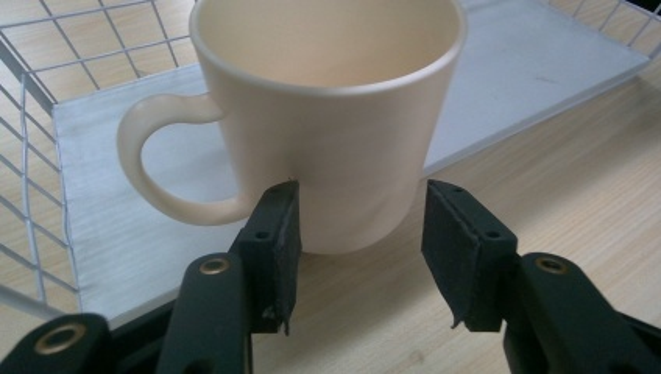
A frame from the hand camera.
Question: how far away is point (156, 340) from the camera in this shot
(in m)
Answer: It's roughly 0.065m from the lens.

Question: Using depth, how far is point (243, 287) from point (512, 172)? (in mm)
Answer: Straight line: 192mm.

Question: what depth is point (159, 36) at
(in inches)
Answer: Maybe 11.1in.

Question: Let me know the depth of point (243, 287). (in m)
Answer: Approximately 0.064m.

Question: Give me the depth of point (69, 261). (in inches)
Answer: Roughly 6.5in.

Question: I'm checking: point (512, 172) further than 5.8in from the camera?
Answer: yes

